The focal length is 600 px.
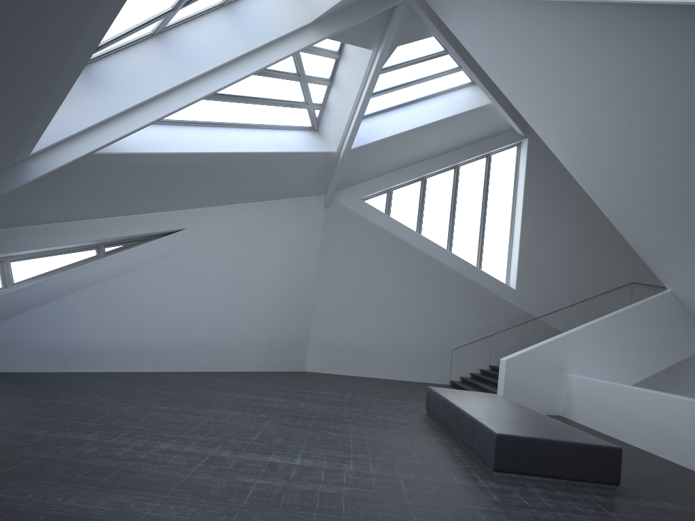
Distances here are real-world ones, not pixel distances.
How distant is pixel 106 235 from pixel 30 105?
23.8ft

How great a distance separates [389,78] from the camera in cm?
1884

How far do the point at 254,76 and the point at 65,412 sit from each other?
31.9ft

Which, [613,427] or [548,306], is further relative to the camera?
[548,306]

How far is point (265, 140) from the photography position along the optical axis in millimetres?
16509

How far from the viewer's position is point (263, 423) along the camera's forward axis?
30.2ft

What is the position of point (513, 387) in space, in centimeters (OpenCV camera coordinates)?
(406, 311, 1473)

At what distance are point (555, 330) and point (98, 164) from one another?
17.3 metres

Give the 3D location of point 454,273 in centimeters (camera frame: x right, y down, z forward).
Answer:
(387, 48, 2178)

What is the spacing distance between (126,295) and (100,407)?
527 cm

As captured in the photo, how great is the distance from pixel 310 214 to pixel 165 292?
6.46 m

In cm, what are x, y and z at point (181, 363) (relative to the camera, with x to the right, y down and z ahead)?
(-424, 264, 1538)

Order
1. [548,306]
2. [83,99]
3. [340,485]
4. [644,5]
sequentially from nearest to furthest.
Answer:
[340,485] → [644,5] → [83,99] → [548,306]

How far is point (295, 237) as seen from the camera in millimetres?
19258

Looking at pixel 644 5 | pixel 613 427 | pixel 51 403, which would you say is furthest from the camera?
pixel 613 427

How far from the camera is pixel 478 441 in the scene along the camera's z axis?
7.84m

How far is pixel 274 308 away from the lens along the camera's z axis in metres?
18.5

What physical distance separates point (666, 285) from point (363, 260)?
9329 mm

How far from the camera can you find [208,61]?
12041mm

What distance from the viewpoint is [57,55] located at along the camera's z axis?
5.30 m

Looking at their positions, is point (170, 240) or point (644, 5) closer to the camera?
point (644, 5)

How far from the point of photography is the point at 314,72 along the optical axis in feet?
54.9

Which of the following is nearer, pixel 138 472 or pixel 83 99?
pixel 138 472
